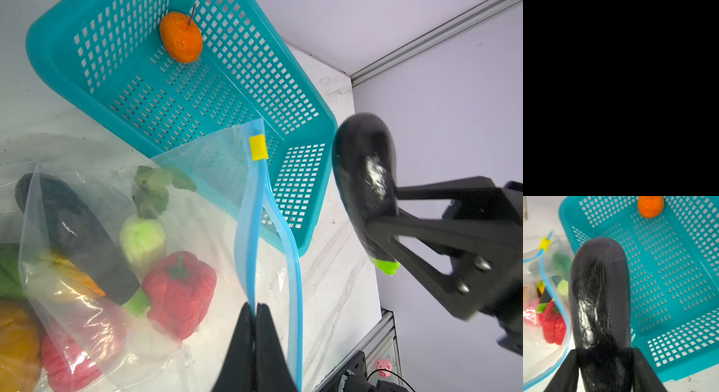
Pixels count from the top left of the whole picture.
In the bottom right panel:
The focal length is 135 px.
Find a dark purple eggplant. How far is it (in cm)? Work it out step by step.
Pixel: (599, 291)
Endpoints: (571, 321), (630, 319)
Size in the image = √((630 - 571)² + (321 - 319)²) = 59 px
Physical size ≈ 3.5 cm
Distance = focal length × physical size / size in the image = 135 × 3.5 / 59 = 8.0 cm
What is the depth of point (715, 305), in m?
0.27
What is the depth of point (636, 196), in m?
0.33
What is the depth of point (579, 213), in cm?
30.8
